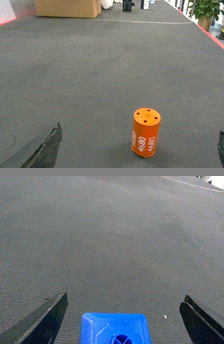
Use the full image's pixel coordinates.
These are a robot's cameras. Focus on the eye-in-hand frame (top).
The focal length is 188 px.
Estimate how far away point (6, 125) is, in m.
0.405
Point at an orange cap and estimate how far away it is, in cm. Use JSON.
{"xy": [145, 132], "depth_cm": 30.7}
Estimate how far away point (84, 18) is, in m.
1.424
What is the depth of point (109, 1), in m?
1.834
